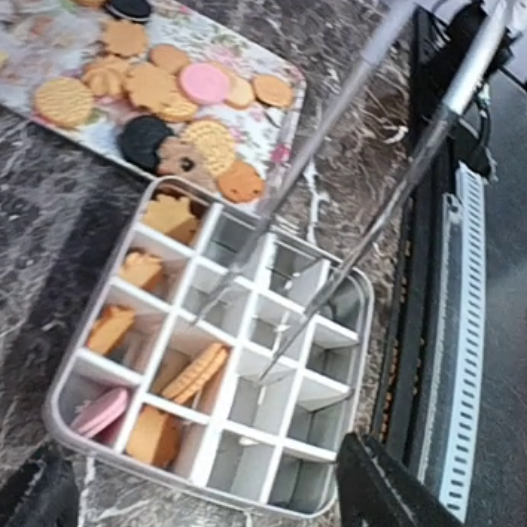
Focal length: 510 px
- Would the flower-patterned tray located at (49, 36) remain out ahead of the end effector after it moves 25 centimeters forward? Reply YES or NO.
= YES
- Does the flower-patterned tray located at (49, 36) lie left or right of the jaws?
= left
